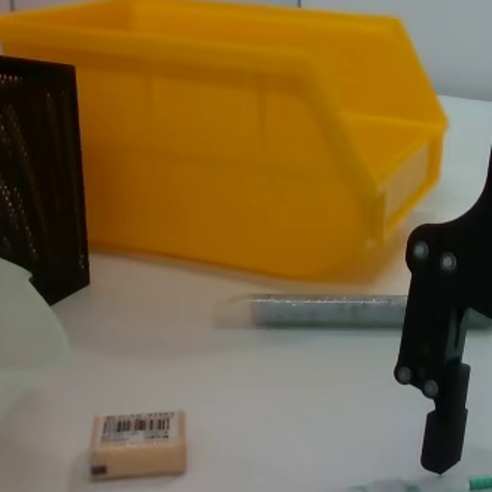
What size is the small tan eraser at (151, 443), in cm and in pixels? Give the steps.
Physical span ≈ 3.1 cm
Edges: (91, 448), (185, 441)
Apparent span = √((185 − 91)² + (448 − 441)²) = 94 px
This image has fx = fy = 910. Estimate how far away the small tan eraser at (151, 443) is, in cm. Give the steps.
Distance from the camera = focal length × physical span ÷ apparent span = 910 × 3.1 ÷ 94 = 30.0 cm
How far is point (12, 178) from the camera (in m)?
0.40
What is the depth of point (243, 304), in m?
0.43
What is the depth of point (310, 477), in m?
0.32
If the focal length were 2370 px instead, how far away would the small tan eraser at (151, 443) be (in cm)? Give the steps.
Distance from the camera = focal length × physical span ÷ apparent span = 2370 × 3.1 ÷ 94 = 78.2 cm
